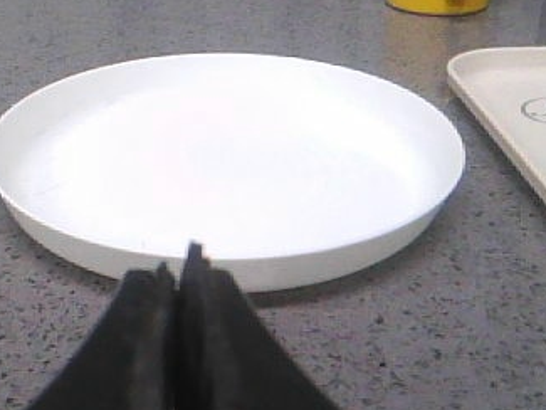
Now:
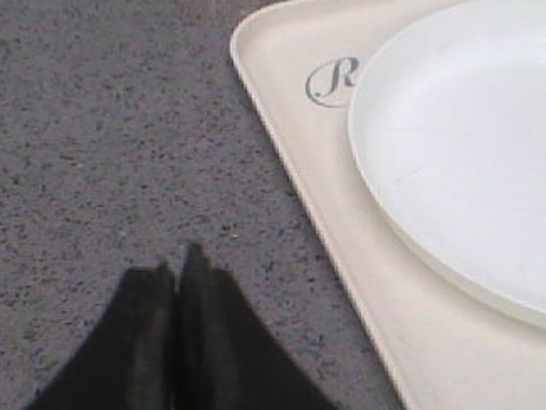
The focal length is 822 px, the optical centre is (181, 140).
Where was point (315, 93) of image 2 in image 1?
[531, 113]
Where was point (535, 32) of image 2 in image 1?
out of view
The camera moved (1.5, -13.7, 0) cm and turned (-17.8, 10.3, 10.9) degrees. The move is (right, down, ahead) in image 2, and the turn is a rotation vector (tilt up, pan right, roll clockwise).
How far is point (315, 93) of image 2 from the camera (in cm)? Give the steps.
Same point in image 1: (531, 113)
Lens distortion: small
Corrected for the turn = (531, 113) rotated by (17.8, -10.3, -10.9) degrees = (349, -198)
Disparity in y = -198 - 93 = -291 px
Pixels from centre = -198 - 140 = -338 px
Depth = (focal length * move down - pixels from centre * move ahead) / disparity = (822 * (-13.7) - (-338) * 0) / (-291) = (-11261.4 - 0) / (-291) = -11261.4 / (-291) = 38.7 cm
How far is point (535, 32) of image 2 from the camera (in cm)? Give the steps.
Same point in image 1: out of view, so can't triangulate
Depth: about 39.2 cm
